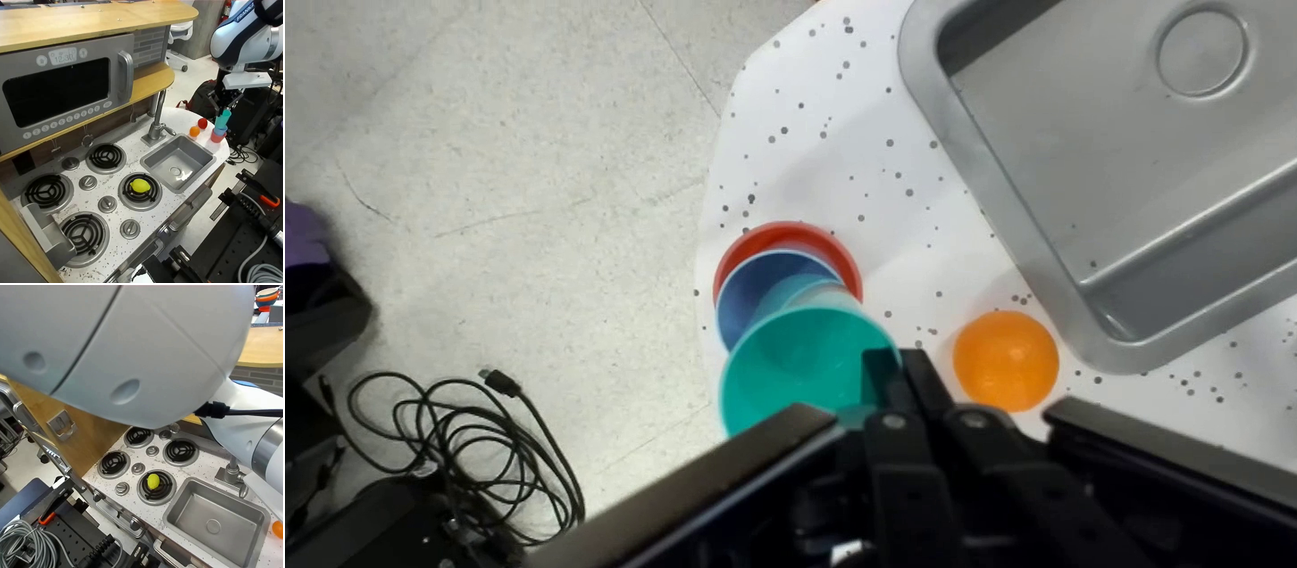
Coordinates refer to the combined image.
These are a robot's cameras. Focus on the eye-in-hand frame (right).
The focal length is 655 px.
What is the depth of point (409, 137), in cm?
87.3
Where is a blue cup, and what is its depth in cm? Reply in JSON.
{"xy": [749, 294], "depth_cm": 23.4}
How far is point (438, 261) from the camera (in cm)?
91.8
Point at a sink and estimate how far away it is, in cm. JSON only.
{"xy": [1079, 179], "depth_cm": 32.6}
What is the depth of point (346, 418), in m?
1.00
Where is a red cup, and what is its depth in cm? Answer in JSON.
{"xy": [784, 234], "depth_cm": 25.2}
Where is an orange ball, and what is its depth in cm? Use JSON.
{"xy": [1006, 361], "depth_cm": 25.8}
